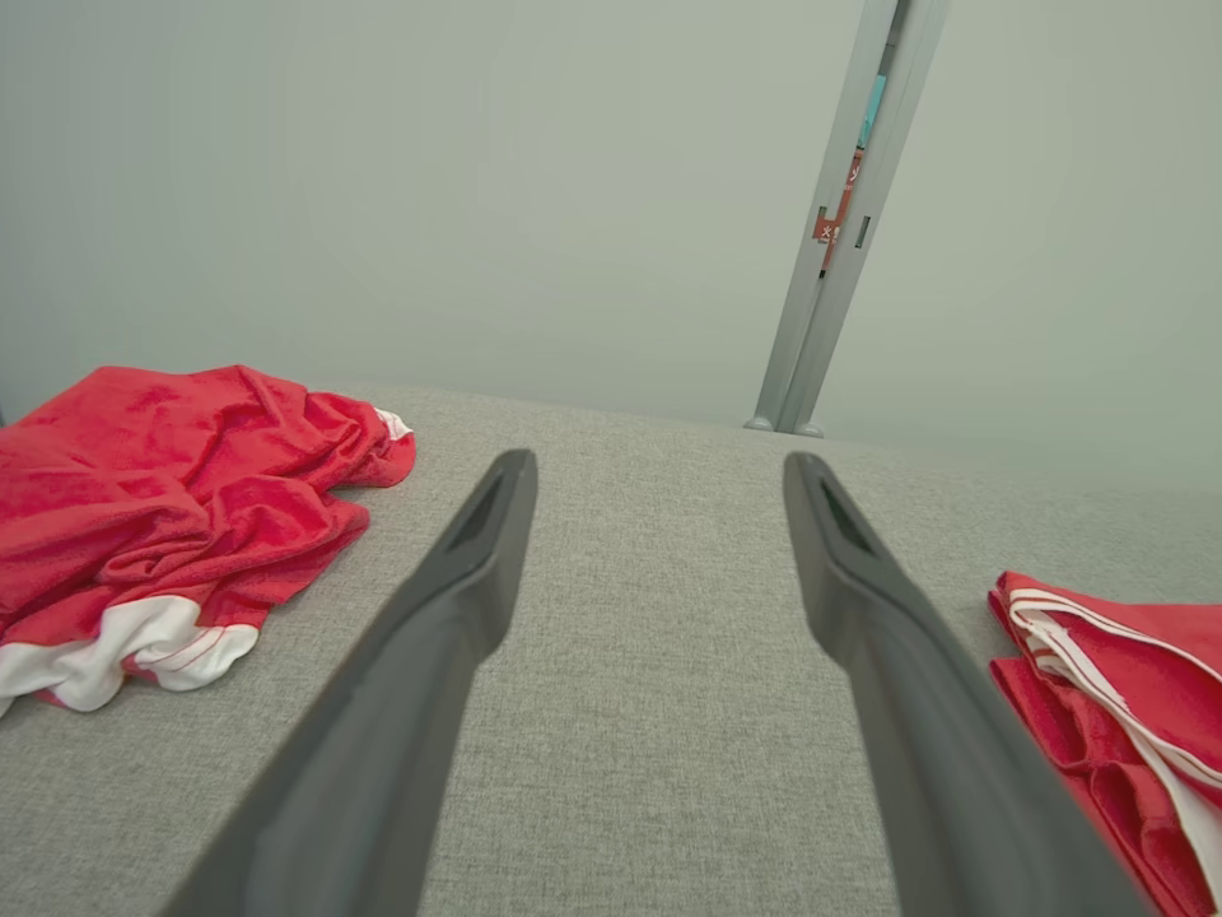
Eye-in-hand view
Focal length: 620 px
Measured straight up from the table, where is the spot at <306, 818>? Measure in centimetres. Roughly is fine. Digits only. 15
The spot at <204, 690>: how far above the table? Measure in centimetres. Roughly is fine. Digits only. 0
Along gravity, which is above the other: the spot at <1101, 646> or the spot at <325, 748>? spot at <325, 748>
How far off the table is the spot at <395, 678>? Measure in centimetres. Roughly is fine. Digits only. 15
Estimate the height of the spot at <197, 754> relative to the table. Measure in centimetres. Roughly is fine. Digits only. 0
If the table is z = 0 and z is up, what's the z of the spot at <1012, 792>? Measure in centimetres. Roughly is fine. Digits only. 16
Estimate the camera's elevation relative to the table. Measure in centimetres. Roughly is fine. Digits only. 21
